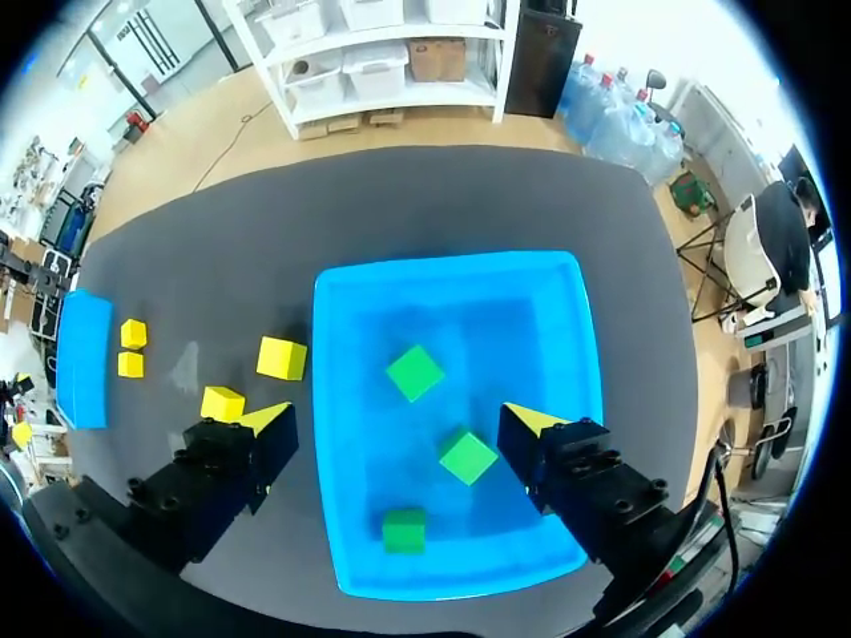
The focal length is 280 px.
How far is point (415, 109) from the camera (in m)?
1.238
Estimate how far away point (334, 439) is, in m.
0.150
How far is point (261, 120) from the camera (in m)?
1.381
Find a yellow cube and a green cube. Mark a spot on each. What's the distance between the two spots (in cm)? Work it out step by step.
Yellow cube: pixel (282, 358), depth ≈ 20.1 cm
Green cube: pixel (415, 371), depth ≈ 18.3 cm
Gap in the image plane ≈ 10.2 cm
Depth gap = 20.1 − 18.3 = 1.8 cm
Straight-line distance = √(gap in the image plane² + depth gap²) = √(10.2² + 1.8²) = 10.4 cm
